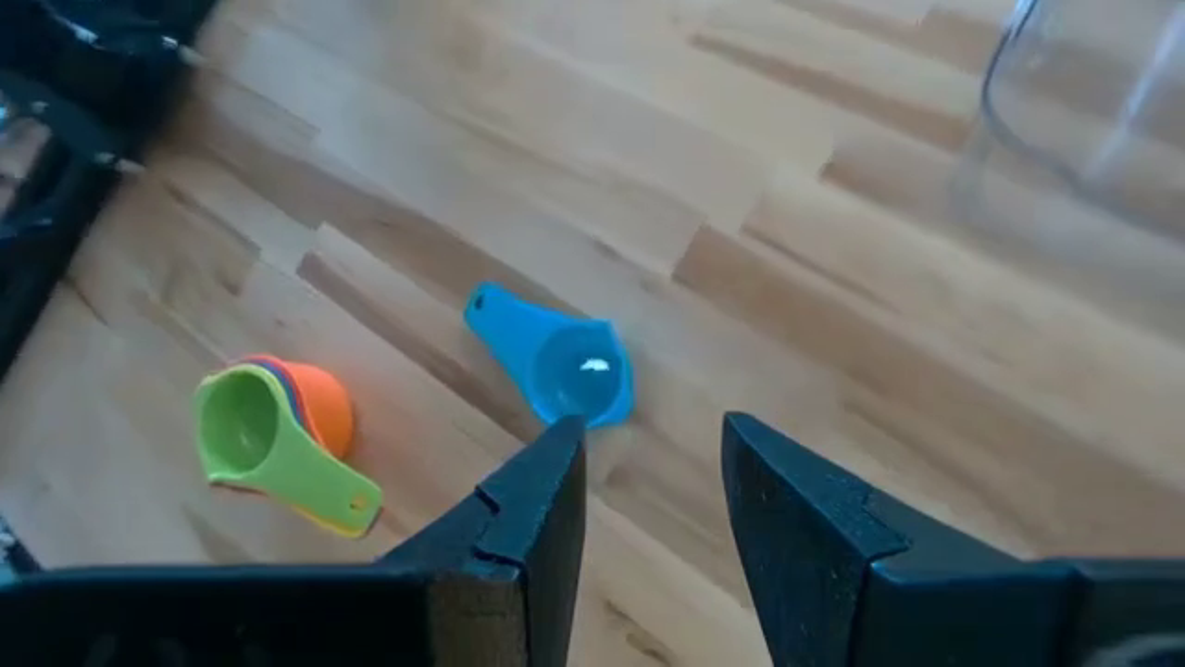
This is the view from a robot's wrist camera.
> gripper aperture needed for the teal cup? Tell me briefly.
Approximately 58 mm.
> how far between the basket at column 1093, row 93 and the teal cup at column 565, row 373
Tell me briefly.
313 mm or so.
